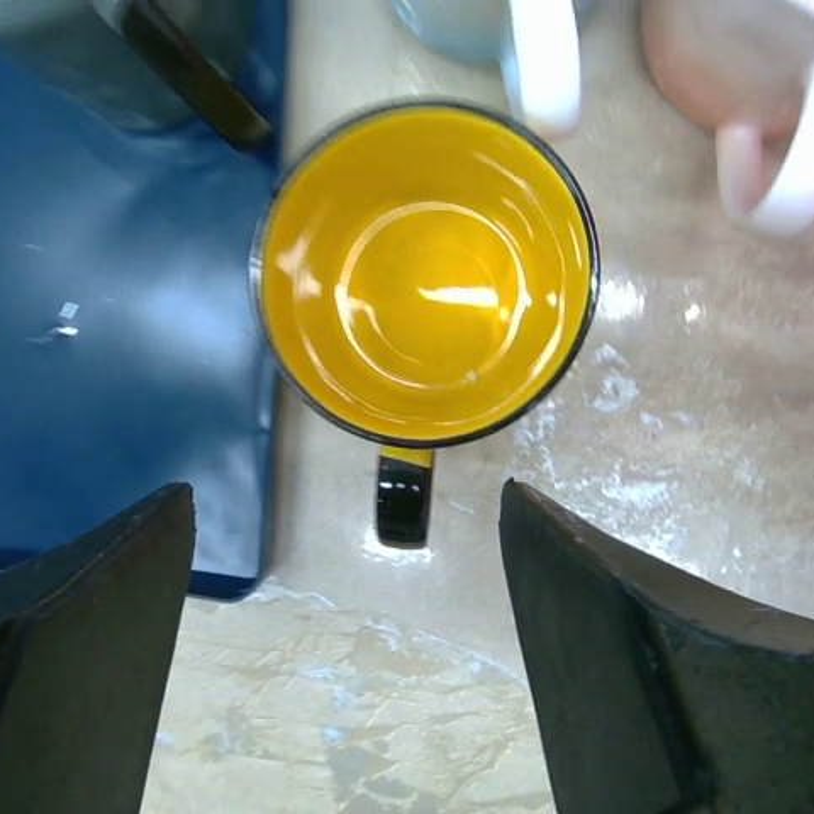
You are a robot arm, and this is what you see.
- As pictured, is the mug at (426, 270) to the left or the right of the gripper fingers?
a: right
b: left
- a
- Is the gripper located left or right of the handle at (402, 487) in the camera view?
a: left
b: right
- a
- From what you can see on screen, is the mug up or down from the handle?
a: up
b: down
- a
